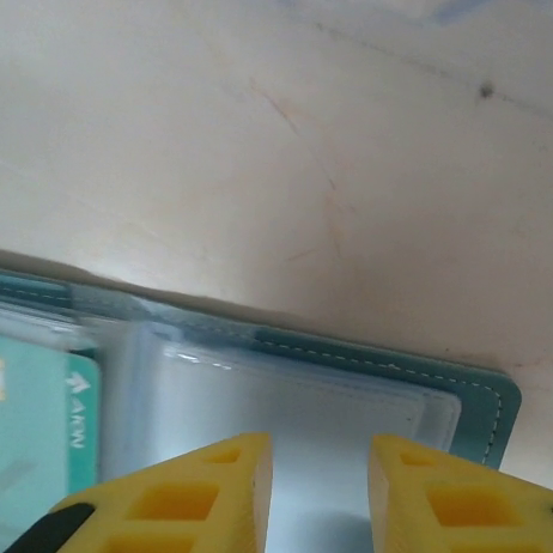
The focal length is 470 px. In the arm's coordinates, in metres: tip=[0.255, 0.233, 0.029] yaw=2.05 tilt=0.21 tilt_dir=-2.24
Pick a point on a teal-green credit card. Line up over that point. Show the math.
Teal-green credit card: at (13, 401)
Spot straight below the gripper: (325, 419)
Error right in the picture ≈ -0.070 m
Error up in the picture ≈ 0.004 m
Picture right, in the arm's axes = (cos(yaw), sin(yaw)) = (cos(2.05), sin(2.05)) = (-0.461, 0.887)
Picture up, in the arm's axes = (-sin(yaw), cos(yaw)) = (-0.887, -0.461)
Move = error right × picture right + error up × picture up = -0.070 × (-0.461, 0.887) + 0.004 × (-0.887, -0.461) = (0.029, -0.064) m
New position = tip + move = (0.255, 0.233) + (0.029, -0.064) = (0.284, 0.169) m
Distance to move = √(0.029² + (-0.064)²) = 0.070 m
Lined up to begin with (within 0.02 m)? 0.070 ≥ 0.02, so no
